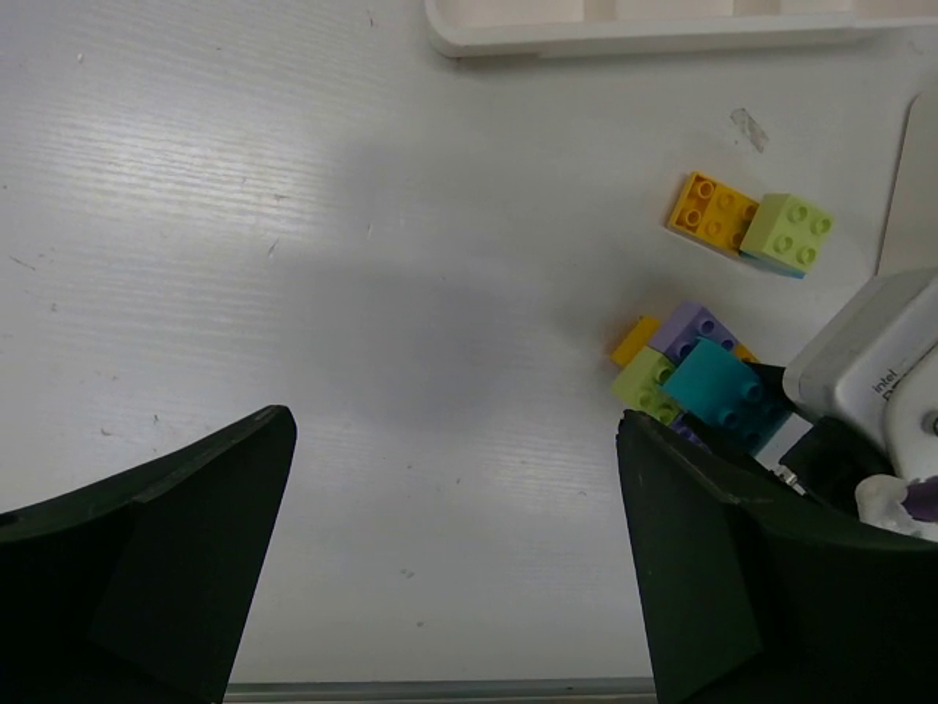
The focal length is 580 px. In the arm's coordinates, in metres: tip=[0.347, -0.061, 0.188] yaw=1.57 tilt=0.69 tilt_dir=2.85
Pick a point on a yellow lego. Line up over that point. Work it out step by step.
Yellow lego: at (647, 326)
Where the gripper would land: (386, 317)
Offset right in the picture ~ 0.145 m
Offset up in the picture ~ -0.006 m
Picture right, in the arm's axes = (cos(yaw), sin(yaw)) = (cos(1.57), sin(1.57)) = (0.001, 1.000)
Picture up, in the arm's axes = (-sin(yaw), cos(yaw)) = (-1.000, 0.001)
Move = offset right * picture right + offset up * picture up = 0.145 * (0.001, 1.000) + (-0.006) * (-1.000, 0.001) = (0.006, 0.145) m
Target = tip + move = (0.347, -0.061) + (0.006, 0.145) = (0.353, 0.084) m
Length of the move = sqrt(0.006**2 + 0.145**2) = 0.145 m
Lined up to begin with (within 0.02 m)? 0.145 >= 0.02, so no
